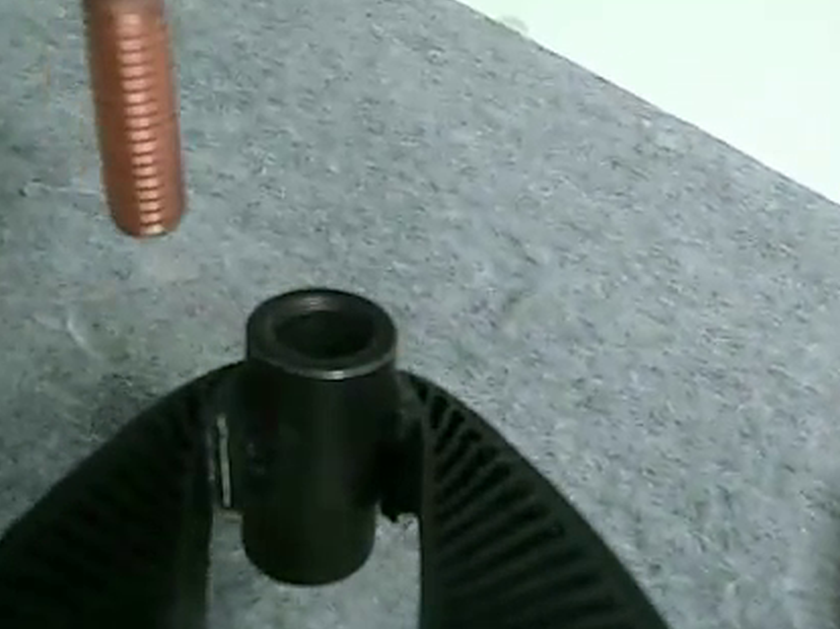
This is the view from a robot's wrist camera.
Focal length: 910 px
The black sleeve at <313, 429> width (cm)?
2.6 centimetres
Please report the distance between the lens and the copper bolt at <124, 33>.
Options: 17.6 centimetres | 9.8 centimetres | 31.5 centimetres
9.8 centimetres
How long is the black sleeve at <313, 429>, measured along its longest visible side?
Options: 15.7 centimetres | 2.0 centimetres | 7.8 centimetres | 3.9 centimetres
3.9 centimetres
